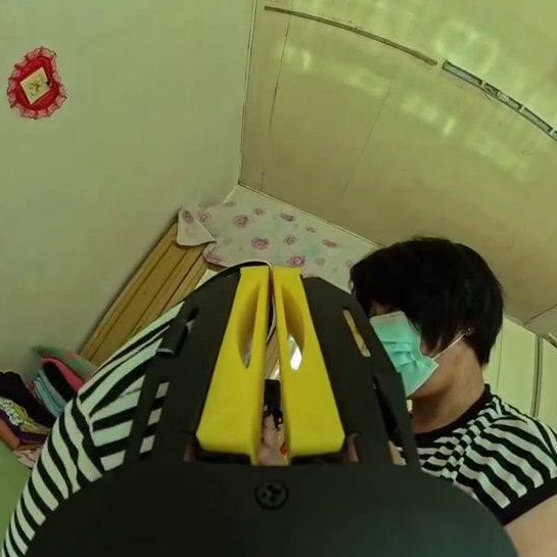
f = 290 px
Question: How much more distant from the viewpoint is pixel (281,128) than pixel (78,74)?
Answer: Pixel (281,128) is 1.61 m farther back.

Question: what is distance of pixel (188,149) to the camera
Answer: Somewhere near 2.10 m.

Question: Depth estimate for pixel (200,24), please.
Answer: About 1.37 m from the camera.

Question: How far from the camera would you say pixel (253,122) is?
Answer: It's about 2.58 m away.

